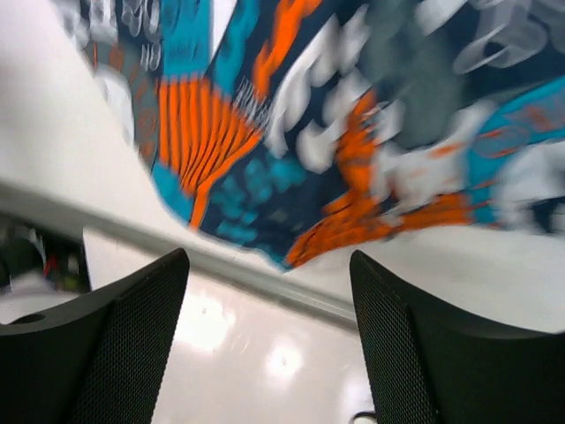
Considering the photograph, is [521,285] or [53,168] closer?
[521,285]

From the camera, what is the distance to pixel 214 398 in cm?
45.7

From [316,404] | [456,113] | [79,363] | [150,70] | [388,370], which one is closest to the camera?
[79,363]

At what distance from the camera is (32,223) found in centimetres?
48.4

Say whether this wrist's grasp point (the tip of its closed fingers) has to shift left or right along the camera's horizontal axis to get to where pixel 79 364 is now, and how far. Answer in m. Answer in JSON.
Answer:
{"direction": "left", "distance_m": 0.035}

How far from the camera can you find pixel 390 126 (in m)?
0.241

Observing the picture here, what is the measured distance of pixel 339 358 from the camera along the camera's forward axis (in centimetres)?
34.6

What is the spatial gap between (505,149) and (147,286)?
0.739 ft

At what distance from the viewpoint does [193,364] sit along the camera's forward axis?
0.447 m

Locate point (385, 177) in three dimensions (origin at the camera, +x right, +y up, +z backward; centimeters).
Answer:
(7.8, 2.8, -25.8)

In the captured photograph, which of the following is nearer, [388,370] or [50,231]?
[388,370]

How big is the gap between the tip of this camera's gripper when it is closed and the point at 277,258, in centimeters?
17.3

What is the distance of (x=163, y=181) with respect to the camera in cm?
34.3

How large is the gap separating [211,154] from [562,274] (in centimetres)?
27.8

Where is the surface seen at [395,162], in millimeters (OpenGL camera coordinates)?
(83, 39, -252)

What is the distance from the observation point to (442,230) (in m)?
0.259

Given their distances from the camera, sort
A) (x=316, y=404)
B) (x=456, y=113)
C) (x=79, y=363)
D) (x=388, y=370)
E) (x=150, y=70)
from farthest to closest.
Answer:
(x=316, y=404) > (x=150, y=70) > (x=456, y=113) > (x=388, y=370) > (x=79, y=363)

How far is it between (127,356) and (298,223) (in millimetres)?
207

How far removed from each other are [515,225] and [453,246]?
4.3 centimetres

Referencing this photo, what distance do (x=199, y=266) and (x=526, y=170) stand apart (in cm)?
30.8

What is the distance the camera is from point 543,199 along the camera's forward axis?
0.222m

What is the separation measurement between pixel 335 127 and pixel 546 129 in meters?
0.127

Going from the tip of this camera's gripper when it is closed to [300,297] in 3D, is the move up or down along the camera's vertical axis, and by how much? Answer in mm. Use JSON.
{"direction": "down", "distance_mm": 64}

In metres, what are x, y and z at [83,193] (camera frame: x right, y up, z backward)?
(-0.240, 0.028, -0.419)

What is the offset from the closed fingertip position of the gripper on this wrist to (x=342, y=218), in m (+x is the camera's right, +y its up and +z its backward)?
(0.056, 0.014, -0.126)

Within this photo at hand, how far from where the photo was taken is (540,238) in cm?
23.3

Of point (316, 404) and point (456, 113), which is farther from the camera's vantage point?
point (316, 404)
